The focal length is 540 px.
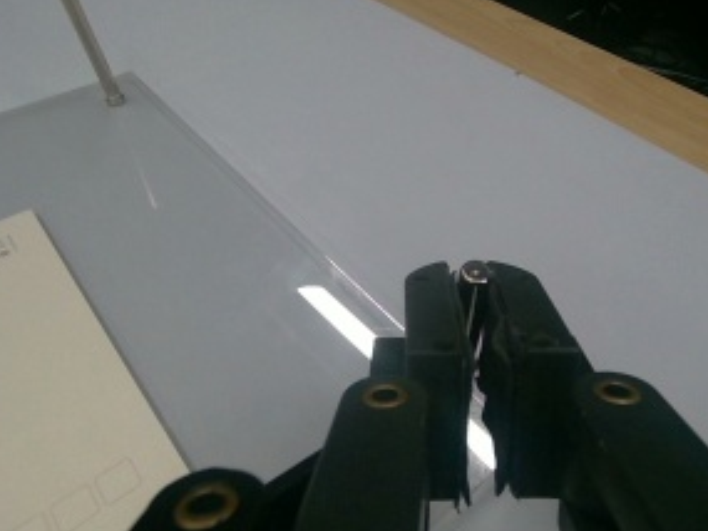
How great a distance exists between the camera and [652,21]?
5.340 feet

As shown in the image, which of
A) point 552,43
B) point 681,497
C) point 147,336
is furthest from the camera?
point 552,43

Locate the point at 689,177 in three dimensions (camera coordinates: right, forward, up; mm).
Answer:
(145, 218, 38)

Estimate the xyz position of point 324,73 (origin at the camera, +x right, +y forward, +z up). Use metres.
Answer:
(-0.014, 0.281, 0.099)

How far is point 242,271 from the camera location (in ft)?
0.628

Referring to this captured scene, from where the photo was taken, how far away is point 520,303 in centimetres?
8.4

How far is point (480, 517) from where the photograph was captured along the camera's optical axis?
0.433ft

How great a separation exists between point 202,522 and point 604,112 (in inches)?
11.68

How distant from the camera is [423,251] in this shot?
7.66 inches

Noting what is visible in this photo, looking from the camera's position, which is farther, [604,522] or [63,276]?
[63,276]

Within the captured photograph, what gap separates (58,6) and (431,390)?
359 mm

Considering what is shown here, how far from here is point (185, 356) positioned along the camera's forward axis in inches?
6.66

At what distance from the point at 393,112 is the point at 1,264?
166 millimetres

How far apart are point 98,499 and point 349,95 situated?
7.81 inches

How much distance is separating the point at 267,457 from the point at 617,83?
28.9 centimetres

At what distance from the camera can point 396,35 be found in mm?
308

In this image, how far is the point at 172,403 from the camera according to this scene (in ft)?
0.521

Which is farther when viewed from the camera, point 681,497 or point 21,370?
point 21,370

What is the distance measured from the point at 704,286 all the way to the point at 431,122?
0.136 meters

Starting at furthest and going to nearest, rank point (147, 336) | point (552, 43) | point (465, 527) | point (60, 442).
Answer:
point (552, 43)
point (147, 336)
point (60, 442)
point (465, 527)

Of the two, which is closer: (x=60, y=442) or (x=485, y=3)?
(x=60, y=442)

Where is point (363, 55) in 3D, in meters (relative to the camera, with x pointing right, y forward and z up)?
(0.006, 0.294, 0.113)

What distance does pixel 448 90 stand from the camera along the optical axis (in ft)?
0.880
